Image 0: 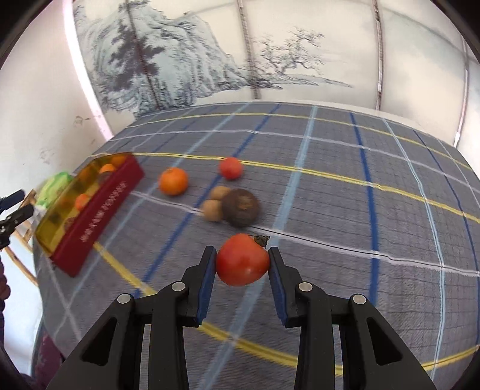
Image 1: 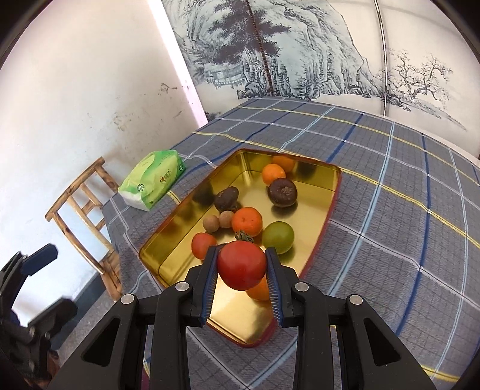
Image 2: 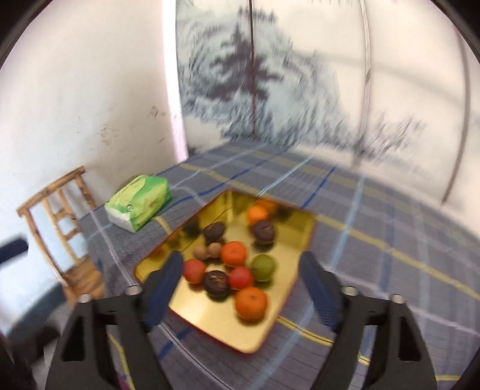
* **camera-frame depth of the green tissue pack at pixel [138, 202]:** 0.32 metres
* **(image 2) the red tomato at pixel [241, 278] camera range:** 0.21 metres
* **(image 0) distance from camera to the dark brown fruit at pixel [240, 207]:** 0.18 metres
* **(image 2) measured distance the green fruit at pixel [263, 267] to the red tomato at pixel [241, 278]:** 0.03 metres
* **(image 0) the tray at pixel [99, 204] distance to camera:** 0.22 metres
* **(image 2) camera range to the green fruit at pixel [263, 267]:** 0.23 metres
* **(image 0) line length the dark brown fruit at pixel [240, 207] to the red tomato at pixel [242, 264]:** 0.09 metres
